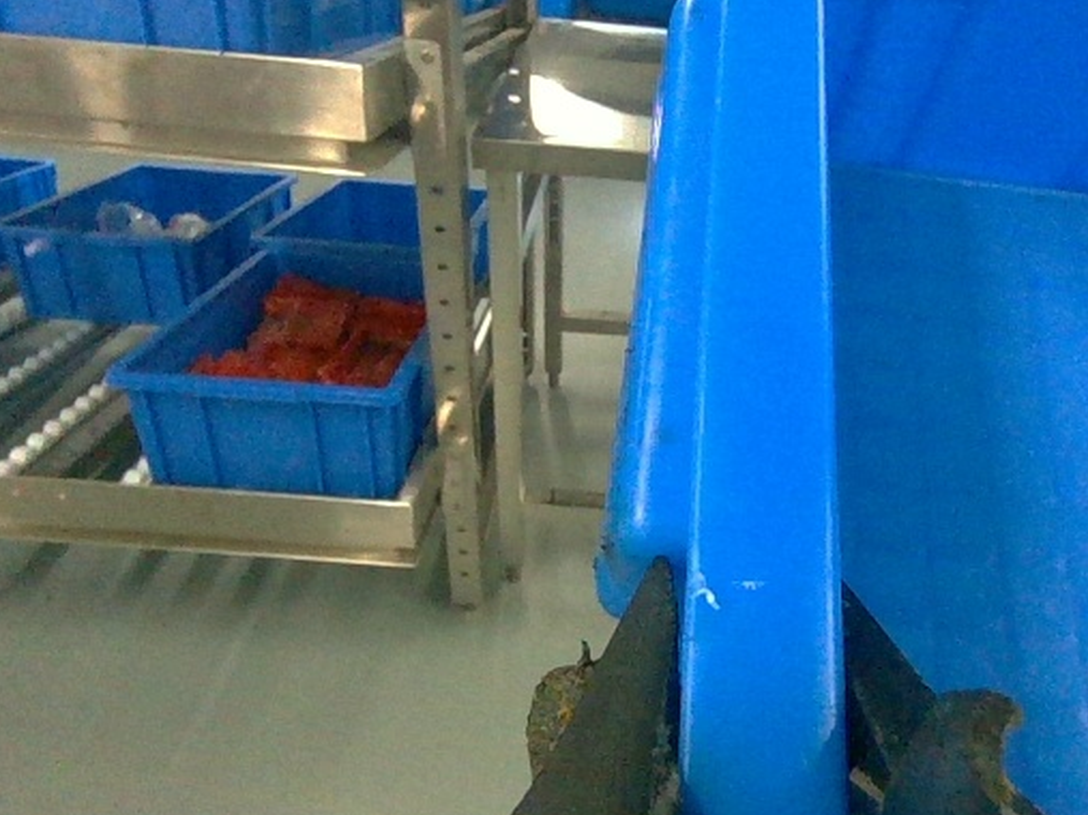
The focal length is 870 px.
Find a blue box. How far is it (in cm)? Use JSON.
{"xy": [78, 271], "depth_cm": 143.3}
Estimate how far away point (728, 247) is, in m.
0.100
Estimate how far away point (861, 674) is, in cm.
7.7
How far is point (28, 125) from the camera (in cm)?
77.4
